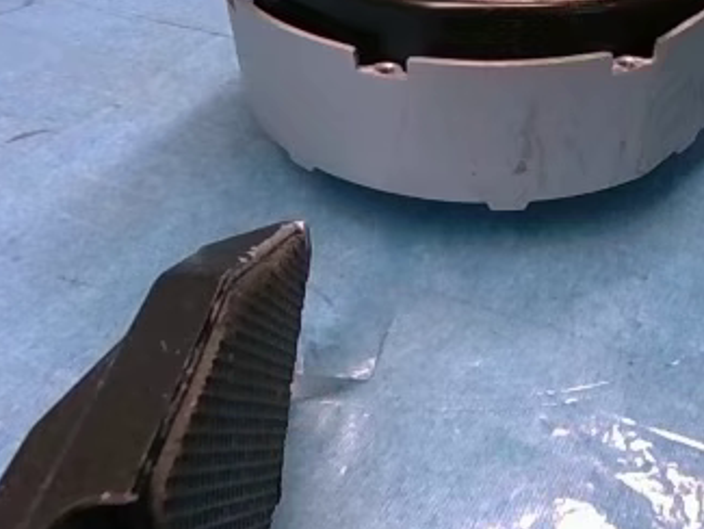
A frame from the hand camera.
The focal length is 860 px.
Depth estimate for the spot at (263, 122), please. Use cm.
14.8 cm
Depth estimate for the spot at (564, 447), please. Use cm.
10.2 cm
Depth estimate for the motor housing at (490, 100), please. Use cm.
11.8 cm
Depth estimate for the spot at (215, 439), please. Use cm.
7.8 cm
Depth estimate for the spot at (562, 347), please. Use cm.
11.4 cm
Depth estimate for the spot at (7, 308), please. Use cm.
12.8 cm
